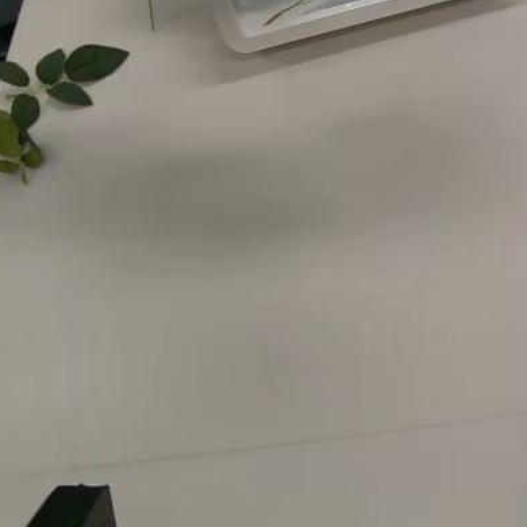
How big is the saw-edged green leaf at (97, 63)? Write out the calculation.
Actual span ≈ 6.4 cm
Opposite edges: (66, 63), (122, 63)
Apparent span = 122 - 66 = 56 px
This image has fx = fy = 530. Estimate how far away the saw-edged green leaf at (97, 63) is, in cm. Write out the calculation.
Depth = focal length × actual span / apparent span = 530 × 6.4 / 56 = 60.6 cm
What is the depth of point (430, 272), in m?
0.456
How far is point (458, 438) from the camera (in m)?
0.386
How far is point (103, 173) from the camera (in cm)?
54.5
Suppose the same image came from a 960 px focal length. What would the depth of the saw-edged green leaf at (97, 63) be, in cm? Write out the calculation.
Depth = focal length × actual span / apparent span = 960 × 6.4 / 56 = 109.7 cm
